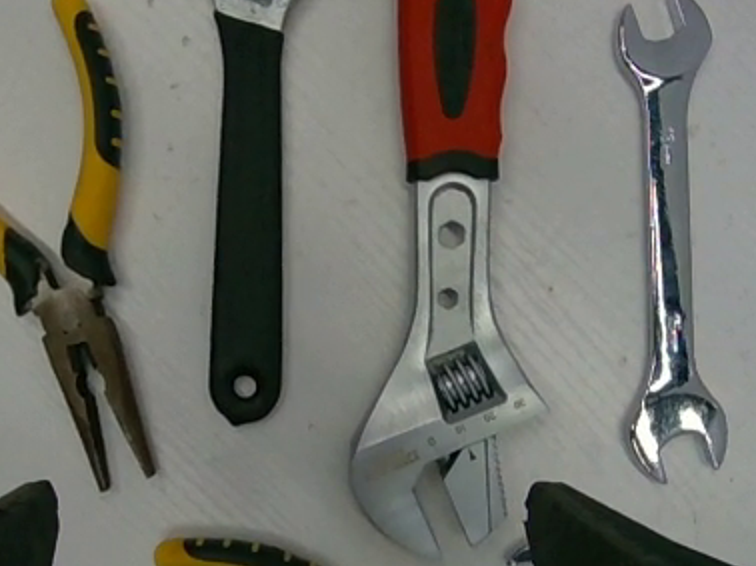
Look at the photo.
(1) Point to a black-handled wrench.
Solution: (245, 157)
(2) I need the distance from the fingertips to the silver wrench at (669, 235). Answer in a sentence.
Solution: The silver wrench at (669, 235) sits 0.176 m from the gripper's fingertips.
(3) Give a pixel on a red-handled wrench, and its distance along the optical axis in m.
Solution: (453, 195), 0.249 m
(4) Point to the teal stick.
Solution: I can't see the teal stick here.
